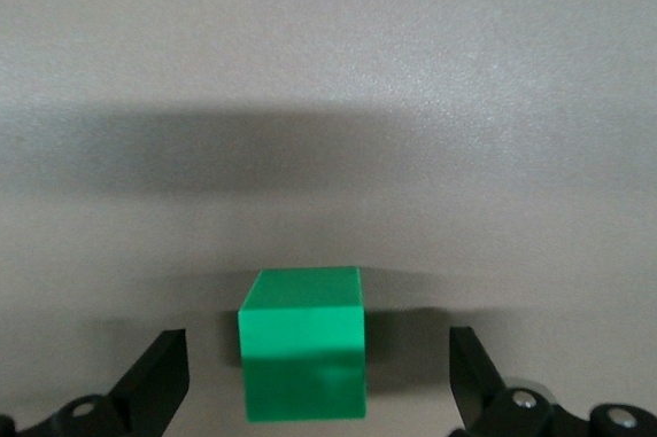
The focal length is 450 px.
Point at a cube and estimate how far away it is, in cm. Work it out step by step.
Position in the image: (302, 356)
Edges: (299, 268), (304, 419)
Apparent size = √((304 - 299)² + (419 - 268)²) = 151 px
Real size ≈ 4.5 cm
Distance = focal length × real size / apparent size = 450 × 4.5 / 151 = 13.4 cm
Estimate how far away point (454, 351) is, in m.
0.140
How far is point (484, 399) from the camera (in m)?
0.113
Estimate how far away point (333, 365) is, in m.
0.123
